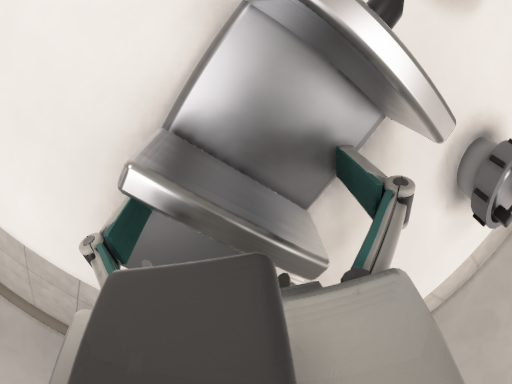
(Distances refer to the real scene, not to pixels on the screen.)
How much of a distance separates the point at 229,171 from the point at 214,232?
0.049 metres

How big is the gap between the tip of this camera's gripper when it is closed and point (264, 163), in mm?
22

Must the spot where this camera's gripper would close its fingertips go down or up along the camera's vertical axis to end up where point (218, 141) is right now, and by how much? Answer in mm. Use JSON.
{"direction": "up", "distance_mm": 25}

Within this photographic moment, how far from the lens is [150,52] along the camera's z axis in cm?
14.0

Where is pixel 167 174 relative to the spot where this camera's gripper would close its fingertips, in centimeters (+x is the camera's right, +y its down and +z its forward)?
(-2.8, 0.1, -6.4)

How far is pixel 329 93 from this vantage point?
144mm

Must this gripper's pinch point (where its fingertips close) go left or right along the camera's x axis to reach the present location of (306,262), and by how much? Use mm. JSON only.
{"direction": "right", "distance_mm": 42}

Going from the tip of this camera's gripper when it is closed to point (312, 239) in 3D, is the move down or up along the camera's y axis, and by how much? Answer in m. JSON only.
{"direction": "down", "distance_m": 0.039}

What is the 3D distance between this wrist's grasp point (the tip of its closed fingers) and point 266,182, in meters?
0.021

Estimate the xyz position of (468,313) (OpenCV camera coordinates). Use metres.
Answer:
(2.124, 1.214, 1.543)

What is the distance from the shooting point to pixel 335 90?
143 millimetres

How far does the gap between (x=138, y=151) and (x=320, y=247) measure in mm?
119

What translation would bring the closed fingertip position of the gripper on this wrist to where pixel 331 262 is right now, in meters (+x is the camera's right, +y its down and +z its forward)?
(0.098, 0.088, 0.084)

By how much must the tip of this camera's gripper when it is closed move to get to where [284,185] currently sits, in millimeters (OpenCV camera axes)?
(34, 4, 5)

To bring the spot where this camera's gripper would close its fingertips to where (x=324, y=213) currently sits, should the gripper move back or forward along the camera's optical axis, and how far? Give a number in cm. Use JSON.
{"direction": "forward", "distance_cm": 4.8}

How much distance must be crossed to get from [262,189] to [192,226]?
0.205ft

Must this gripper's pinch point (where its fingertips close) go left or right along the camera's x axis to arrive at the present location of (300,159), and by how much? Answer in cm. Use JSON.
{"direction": "right", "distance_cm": 4.4}

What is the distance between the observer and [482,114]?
174 mm

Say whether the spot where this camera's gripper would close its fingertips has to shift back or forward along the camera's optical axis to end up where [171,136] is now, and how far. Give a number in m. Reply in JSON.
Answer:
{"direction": "back", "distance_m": 0.030}

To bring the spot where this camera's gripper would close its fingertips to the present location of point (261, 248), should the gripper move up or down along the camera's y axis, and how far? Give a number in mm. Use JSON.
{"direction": "down", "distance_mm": 39}
